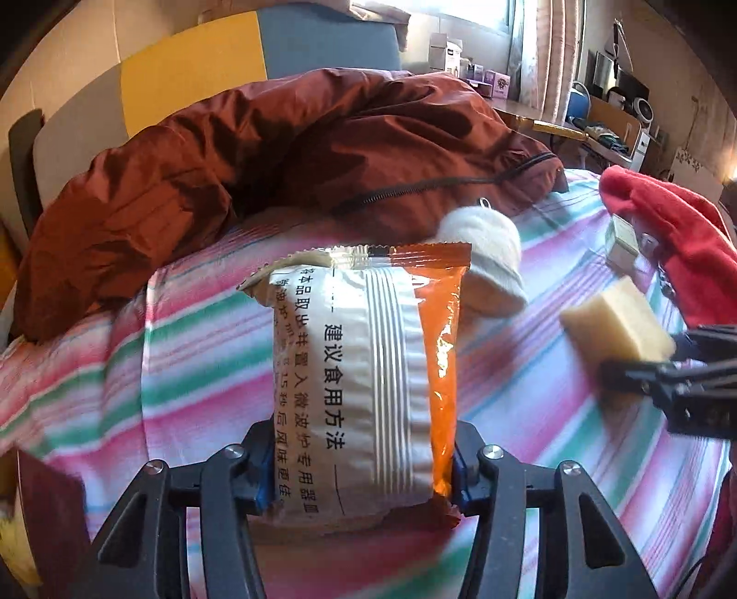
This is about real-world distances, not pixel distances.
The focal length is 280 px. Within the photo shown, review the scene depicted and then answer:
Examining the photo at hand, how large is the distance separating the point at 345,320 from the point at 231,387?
0.09m

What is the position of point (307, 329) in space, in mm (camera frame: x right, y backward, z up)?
(-15, -77, -2)

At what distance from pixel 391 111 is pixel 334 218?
0.11m

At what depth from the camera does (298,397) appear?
73mm

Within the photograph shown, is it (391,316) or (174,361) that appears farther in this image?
(174,361)

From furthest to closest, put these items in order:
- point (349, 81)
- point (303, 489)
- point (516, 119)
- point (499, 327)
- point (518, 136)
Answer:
point (516, 119), point (518, 136), point (349, 81), point (499, 327), point (303, 489)

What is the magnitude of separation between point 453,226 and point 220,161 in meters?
0.17

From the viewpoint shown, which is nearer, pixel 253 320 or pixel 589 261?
pixel 253 320

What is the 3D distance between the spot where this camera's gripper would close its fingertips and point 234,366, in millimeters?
68

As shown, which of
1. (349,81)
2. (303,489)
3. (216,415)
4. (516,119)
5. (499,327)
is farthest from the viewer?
(516,119)

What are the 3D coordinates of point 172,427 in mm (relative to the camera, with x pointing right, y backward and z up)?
(-95, -112, -53)

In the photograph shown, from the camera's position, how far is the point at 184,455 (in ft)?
0.34

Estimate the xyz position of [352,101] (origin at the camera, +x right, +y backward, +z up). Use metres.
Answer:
(-0.009, -0.185, 0.186)

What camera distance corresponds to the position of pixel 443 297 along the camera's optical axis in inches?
3.46

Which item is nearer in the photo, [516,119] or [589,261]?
[589,261]

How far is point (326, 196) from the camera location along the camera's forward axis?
19.6cm

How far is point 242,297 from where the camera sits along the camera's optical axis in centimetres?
16.5

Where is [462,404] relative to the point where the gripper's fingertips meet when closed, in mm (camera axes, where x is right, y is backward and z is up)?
(48, 6, -4)

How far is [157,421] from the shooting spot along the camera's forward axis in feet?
0.37

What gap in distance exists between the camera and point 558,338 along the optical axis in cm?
14.6

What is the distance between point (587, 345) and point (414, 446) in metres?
0.15

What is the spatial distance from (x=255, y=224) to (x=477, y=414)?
211mm

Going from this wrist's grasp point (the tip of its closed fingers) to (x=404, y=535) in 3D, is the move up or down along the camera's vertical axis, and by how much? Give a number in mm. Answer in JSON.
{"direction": "down", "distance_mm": 50}

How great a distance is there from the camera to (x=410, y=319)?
0.261ft

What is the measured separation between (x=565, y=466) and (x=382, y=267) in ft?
0.30

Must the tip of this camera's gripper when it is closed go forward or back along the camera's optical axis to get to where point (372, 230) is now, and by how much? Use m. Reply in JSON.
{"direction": "forward", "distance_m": 0.063}

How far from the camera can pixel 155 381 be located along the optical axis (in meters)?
0.13
